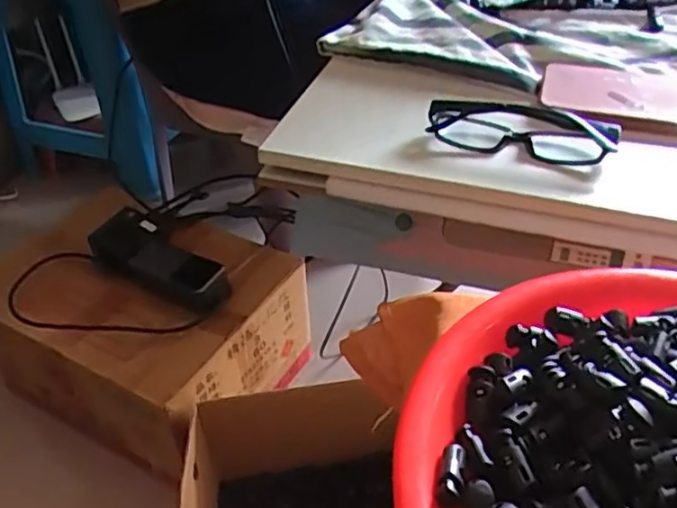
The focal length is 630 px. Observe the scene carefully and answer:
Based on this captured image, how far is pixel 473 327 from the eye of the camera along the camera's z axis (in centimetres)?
33.4

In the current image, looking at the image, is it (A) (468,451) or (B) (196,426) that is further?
(B) (196,426)

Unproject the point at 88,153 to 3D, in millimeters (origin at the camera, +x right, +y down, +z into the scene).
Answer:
(-515, -207, 1309)

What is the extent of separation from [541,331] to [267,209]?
2.368ft

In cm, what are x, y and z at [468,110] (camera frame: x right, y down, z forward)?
(9.8, -10.8, 47.7)

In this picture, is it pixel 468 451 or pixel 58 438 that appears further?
pixel 58 438

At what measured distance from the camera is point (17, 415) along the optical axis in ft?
3.590

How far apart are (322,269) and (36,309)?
484mm

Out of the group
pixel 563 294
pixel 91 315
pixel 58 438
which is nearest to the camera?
pixel 563 294

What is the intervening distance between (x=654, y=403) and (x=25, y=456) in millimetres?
1120

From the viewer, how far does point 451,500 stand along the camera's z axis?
262 millimetres

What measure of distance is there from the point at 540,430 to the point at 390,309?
14.6cm

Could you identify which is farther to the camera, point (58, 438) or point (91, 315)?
point (58, 438)

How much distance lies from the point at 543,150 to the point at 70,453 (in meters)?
0.992

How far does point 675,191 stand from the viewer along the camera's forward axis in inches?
18.83

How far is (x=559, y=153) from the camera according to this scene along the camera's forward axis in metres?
0.461

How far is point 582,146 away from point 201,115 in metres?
0.683

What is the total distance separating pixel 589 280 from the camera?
14.02 inches

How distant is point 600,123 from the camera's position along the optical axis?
461 mm

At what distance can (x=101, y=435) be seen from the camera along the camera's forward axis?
842 mm

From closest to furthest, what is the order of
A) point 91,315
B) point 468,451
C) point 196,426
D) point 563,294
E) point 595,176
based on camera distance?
point 468,451
point 563,294
point 595,176
point 196,426
point 91,315

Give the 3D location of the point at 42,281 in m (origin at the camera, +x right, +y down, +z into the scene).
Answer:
(-0.402, 0.037, 0.863)

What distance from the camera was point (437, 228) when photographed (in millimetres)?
553
